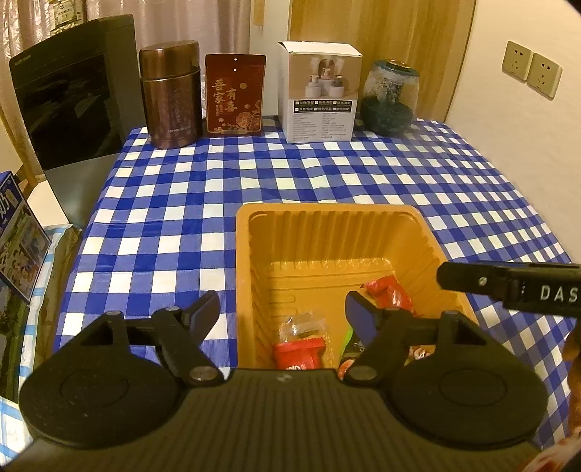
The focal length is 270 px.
**Question:** Where along the depth axis is the dark red box at (234, 96), counting from the camera? (in cm)
**Answer:** Around 43.9 cm.

**Question:** Depth ordering question: the red snack packet at (390, 292) in front of the black appliance at (69, 90) relative to the camera? Write 1 for yes and 0 for no.
**Answer:** 1

**Question:** Give me the depth of the orange plastic tray at (326, 214). (in cm)
**Answer:** 28.0 cm.

**Question:** What's the depth of pixel (190, 86) in this frame? (in cm)
**Answer:** Pixel (190, 86) sits about 40.9 cm away.

**Question:** Tell me if pixel (158, 182) is beyond 60 cm from the camera. Write 1 for yes and 0 for no.
**Answer:** 0

**Question:** How far is the white carton at (320, 90) from the dark red box at (234, 96)? (in cm)
**Answer:** About 15.2 cm apart.

**Question:** What depth does the camera see the brown tin at (170, 94) at? (in cm)
**Answer:** It's about 39.5 cm away.

**Question:** I'd like the distance from the camera to pixel (313, 199). (in cm)
**Answer:** Estimated at 39.1 cm.

